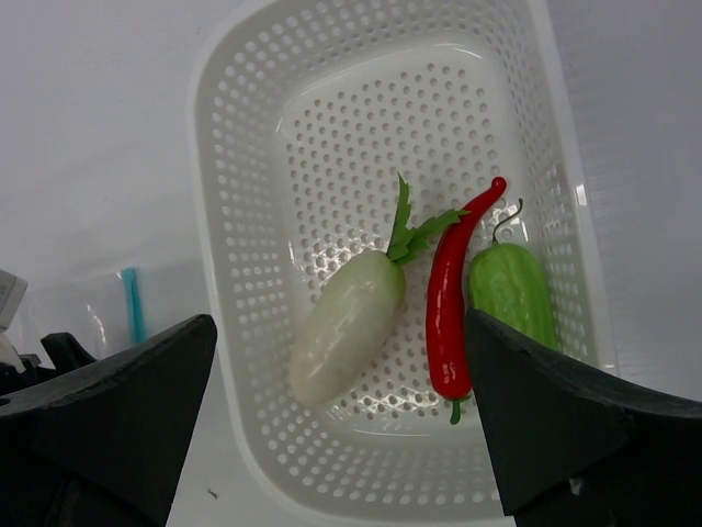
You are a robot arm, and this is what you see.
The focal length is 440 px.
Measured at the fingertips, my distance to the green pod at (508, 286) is 15.9 cm.
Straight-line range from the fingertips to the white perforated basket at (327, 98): 26.0 cm.
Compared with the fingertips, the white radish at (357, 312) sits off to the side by 0.8 cm to the right.
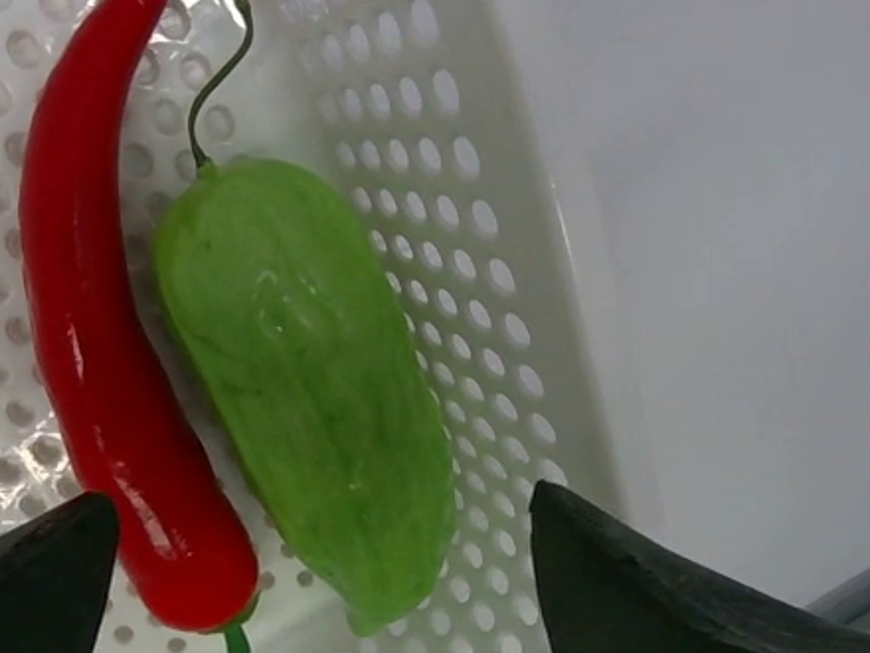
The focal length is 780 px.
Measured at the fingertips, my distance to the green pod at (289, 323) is 3.7 cm.
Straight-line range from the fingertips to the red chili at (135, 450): 5.0 cm.
